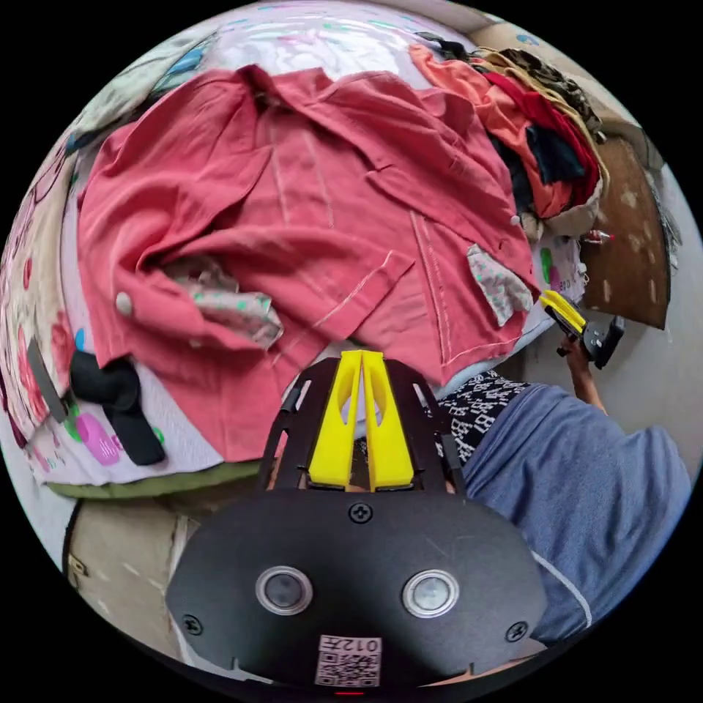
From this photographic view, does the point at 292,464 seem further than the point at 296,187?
No

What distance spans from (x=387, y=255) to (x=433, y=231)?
10.2 cm

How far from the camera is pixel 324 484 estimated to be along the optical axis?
2.41 inches

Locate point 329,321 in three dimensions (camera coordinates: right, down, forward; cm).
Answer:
(-3.0, -4.6, 26.3)

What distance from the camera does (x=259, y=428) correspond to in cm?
25.6

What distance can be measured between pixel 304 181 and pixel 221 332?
21.8cm

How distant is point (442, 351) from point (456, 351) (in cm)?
3.8

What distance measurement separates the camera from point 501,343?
37.1cm

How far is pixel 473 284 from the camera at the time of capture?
0.32 meters

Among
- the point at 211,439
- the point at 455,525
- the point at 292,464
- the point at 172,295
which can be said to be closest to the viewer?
the point at 455,525

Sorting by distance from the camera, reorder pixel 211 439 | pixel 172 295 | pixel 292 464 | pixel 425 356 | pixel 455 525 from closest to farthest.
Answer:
1. pixel 455 525
2. pixel 292 464
3. pixel 172 295
4. pixel 211 439
5. pixel 425 356

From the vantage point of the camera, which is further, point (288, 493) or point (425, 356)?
point (425, 356)

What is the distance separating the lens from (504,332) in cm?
37.1

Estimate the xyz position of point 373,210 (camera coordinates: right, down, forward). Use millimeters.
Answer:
(29, -208, 248)

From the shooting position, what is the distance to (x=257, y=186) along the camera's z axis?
19.2 centimetres

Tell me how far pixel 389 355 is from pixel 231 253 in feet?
0.83

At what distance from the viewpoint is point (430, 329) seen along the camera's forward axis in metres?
0.32

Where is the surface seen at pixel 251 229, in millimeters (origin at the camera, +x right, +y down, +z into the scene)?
(-120, -150, 197)

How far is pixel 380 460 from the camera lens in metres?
0.07

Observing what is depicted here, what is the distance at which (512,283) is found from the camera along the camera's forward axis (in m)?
0.32

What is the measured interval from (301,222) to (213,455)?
0.37 meters

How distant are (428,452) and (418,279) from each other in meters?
0.28

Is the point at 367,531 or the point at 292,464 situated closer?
the point at 367,531
